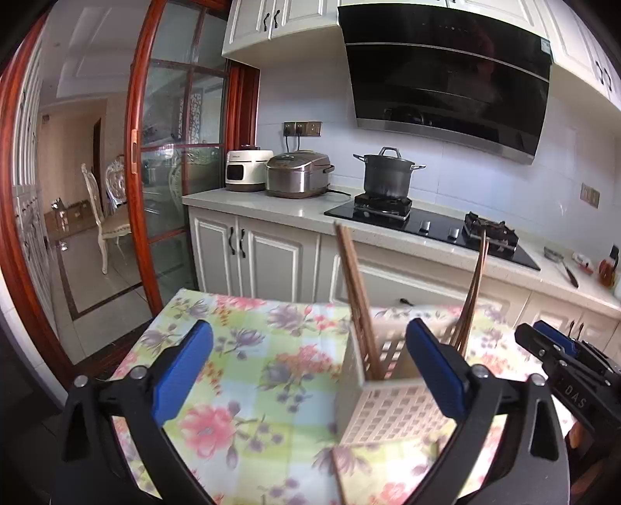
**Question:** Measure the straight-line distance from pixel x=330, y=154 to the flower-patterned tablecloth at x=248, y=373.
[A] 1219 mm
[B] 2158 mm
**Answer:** A

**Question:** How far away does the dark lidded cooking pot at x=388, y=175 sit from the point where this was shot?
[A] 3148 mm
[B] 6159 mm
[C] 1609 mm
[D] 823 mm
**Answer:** D

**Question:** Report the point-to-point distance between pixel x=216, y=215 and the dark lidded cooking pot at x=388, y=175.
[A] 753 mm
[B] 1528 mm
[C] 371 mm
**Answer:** A

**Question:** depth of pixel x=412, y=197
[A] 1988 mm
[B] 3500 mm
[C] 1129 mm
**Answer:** C

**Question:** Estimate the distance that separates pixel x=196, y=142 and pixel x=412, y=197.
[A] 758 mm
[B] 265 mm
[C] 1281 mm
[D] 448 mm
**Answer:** C

